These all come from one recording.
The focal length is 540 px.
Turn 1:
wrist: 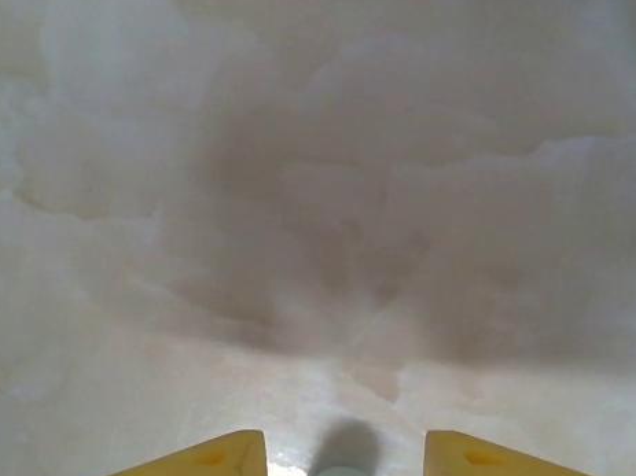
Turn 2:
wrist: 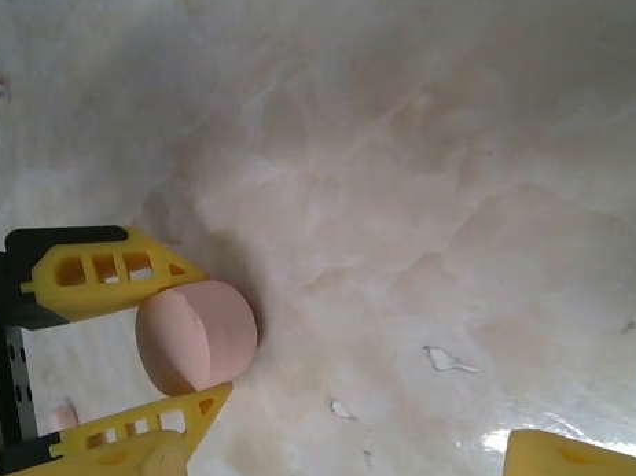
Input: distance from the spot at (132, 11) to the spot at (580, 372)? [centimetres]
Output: 22.0 centimeters
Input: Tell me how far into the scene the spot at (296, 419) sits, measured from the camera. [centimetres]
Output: 20.6 centimeters
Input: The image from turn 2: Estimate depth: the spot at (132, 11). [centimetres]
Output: 23.4 centimeters
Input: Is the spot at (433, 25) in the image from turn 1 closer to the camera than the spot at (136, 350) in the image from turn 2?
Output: yes
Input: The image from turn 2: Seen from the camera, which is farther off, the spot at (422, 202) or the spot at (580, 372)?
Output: the spot at (422, 202)
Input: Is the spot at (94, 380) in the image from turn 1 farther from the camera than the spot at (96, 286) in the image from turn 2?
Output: no
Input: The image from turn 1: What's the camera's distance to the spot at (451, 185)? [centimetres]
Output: 10.2 centimeters
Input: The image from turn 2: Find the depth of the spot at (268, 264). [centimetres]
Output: 20.0 centimeters
